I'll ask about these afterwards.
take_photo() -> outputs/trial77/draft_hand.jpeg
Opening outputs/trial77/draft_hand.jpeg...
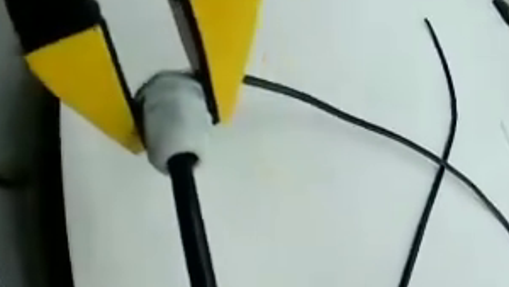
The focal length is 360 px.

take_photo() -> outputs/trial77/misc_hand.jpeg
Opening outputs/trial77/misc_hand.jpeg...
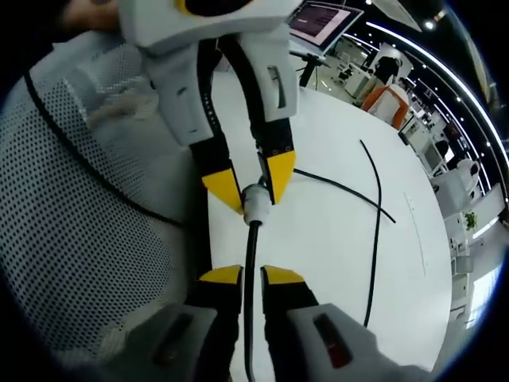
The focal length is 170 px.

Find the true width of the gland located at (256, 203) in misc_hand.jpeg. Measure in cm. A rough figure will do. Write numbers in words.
Two centimetres

